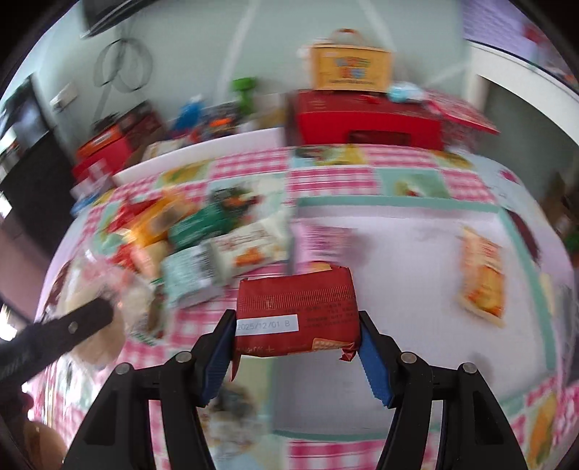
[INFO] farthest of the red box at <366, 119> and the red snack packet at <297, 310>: The red box
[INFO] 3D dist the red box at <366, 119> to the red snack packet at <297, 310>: 436 mm
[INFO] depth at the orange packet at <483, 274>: 146 mm
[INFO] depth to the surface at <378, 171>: 296 mm
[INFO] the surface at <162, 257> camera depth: 234 mm
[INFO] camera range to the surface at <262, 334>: 98 mm
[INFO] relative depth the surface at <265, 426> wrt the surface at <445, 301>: -36 mm
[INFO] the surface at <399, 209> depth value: 239 mm
